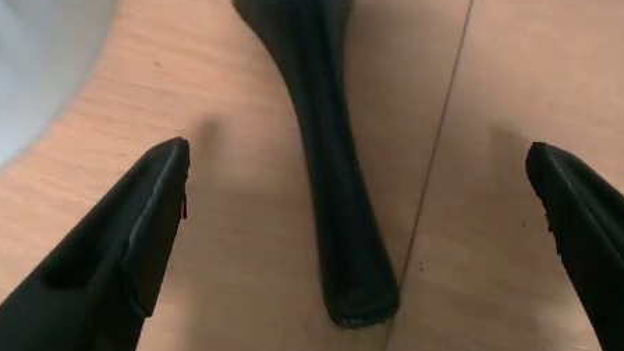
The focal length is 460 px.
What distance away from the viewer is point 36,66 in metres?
0.149

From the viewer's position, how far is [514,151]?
6.15 inches

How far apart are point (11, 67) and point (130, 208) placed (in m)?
0.085

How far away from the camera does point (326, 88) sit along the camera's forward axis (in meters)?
0.151

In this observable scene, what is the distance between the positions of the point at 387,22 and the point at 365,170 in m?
0.059

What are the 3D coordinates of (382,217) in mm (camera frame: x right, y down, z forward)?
(24, 14, 154)

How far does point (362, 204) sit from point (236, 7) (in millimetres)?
90

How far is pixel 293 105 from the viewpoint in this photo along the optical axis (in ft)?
0.512

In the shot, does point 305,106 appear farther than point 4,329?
Yes

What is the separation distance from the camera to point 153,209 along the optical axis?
0.313 feet

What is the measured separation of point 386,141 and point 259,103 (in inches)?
1.88

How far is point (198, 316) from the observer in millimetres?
152

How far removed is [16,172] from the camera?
0.540 ft

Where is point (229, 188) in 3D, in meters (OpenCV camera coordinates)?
(-0.028, 0.004, 0.159)

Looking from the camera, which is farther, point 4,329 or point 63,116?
point 63,116

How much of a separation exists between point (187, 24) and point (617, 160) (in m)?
0.164

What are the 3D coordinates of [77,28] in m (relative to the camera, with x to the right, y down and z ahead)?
(-0.081, -0.051, 0.159)

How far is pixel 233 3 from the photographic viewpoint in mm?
175

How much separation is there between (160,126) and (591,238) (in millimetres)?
138

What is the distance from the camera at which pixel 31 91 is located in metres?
0.152

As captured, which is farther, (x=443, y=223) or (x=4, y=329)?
(x=443, y=223)
